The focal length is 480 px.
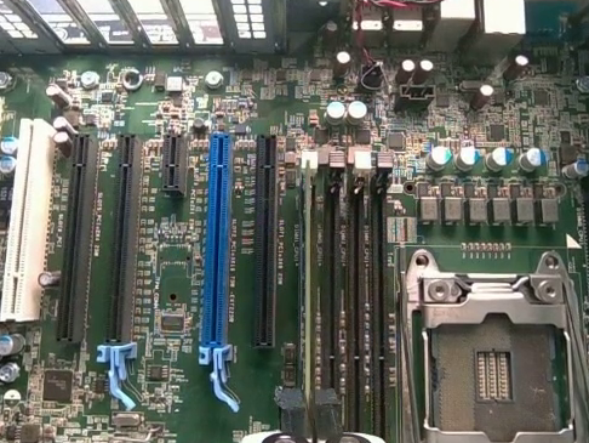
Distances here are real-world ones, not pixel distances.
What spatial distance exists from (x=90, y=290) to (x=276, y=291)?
8.1cm

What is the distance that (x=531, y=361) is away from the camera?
0.657 ft

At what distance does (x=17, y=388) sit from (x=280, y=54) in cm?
18.9

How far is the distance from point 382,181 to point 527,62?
0.279 feet

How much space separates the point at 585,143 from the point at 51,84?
0.817ft

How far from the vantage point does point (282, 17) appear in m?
0.198

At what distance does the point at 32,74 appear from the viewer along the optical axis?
22.2 centimetres

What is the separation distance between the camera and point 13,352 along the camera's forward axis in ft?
0.648

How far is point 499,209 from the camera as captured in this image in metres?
0.208

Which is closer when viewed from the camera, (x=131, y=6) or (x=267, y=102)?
(x=131, y=6)

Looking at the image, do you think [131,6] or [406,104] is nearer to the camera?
[131,6]

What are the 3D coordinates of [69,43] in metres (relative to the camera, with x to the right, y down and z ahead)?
(-0.104, -0.082, 0.217)

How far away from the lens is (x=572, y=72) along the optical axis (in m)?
0.224

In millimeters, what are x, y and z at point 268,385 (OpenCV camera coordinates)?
(-11, 69, 201)

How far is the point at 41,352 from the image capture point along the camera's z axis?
0.202m

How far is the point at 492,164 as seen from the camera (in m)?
0.211
